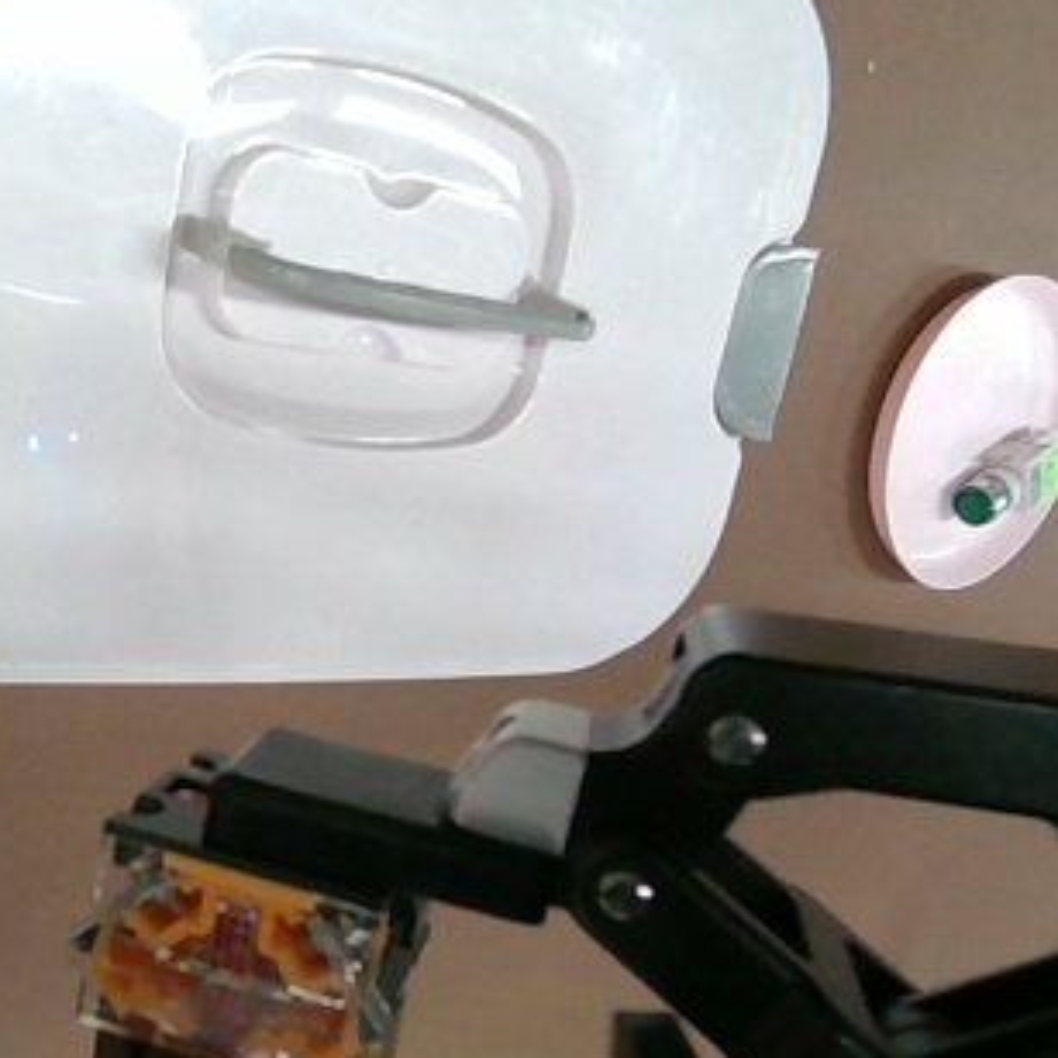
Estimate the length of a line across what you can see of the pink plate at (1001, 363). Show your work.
True size ≈ 18.3 cm
Edges: (916, 581), (1041, 278)
Apparent size = √((1041 - 916)² + (581 - 278)²) = 328 px
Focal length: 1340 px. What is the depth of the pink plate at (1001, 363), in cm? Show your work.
Depth = focal length × true size / apparent size = 1340 × 18.3 / 328 = 74.8 cm
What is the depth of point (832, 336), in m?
0.692
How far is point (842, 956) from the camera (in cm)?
18.9
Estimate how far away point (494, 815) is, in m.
0.193
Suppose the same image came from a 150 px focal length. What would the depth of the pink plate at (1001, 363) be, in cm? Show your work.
Depth = focal length × true size / apparent size = 150 × 18.3 / 328 = 8.4 cm
